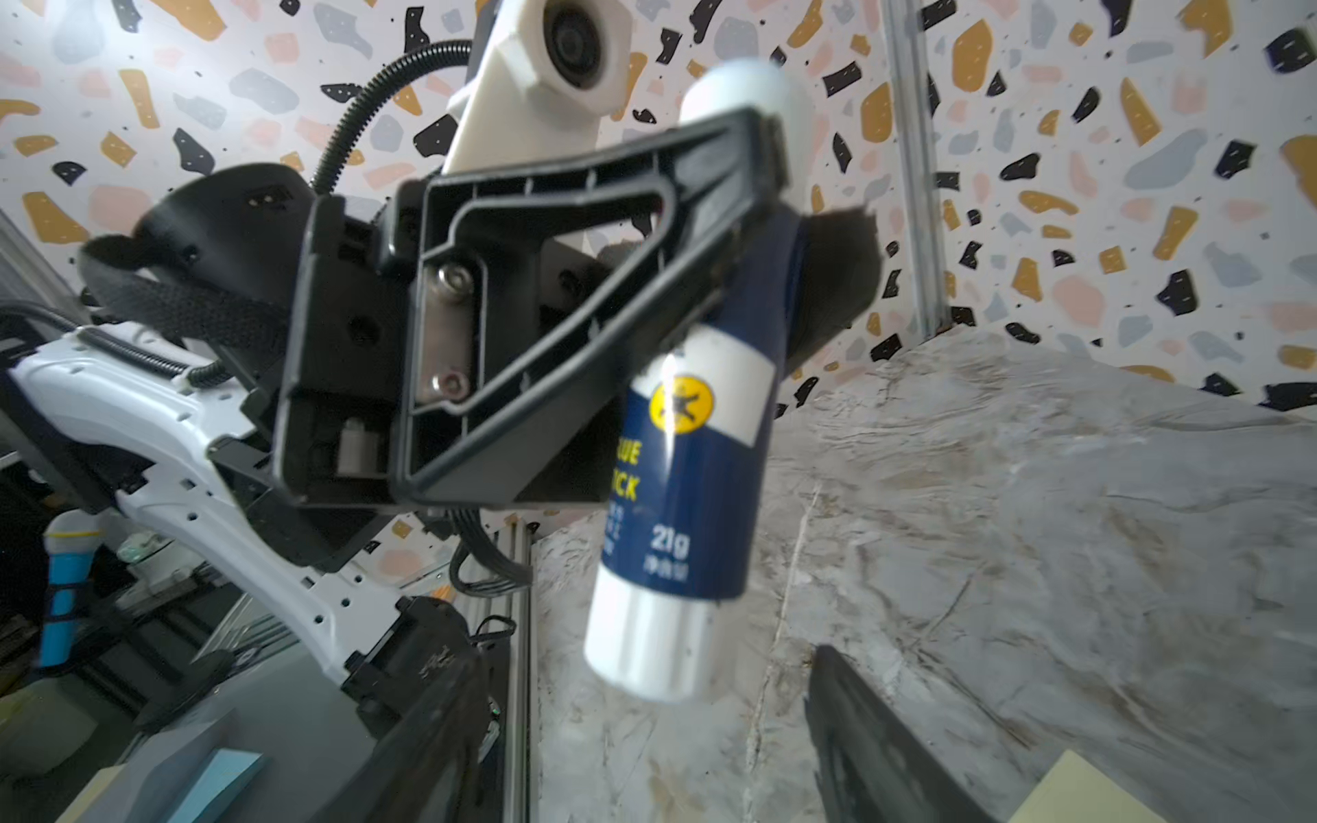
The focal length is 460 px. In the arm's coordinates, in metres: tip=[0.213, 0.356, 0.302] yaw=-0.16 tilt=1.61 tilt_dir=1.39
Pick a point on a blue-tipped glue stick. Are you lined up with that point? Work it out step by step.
Blue-tipped glue stick: pixel (692, 447)
Going straight down, the gripper lands at: (642, 670)
Gap right in the picture ≈ 0.024 m
Gap up in the picture ≈ -0.006 m (measured parallel to the ground, though from here the point appears above the landing spot)
Picture right, in the arm's axes = (cos(yaw), sin(yaw)) = (cos(-0.16), sin(-0.16)) = (0.987, -0.159)
Picture up, in the arm's axes = (-sin(yaw), cos(yaw)) = (0.159, 0.987)
Move = gap right × picture right + gap up × picture up = 0.024 × (0.987, -0.159) + (-0.006) × (0.159, 0.987) = (0.023, -0.010) m
Goal = tip + move = (0.213, 0.356) + (0.023, -0.010) = (0.236, 0.346) m
Distance to move = √(0.023² + (-0.010)²) = 0.025 m
Lined up (within 0.02 m)? 0.025 ≥ 0.02, so no
